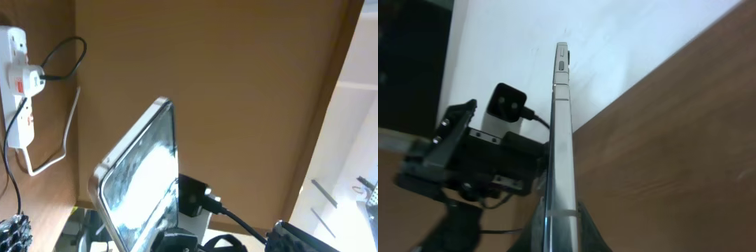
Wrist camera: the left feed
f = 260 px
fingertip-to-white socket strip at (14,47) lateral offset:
left: 9 in
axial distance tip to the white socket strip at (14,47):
14 in
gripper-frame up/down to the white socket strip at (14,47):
up: 1 in
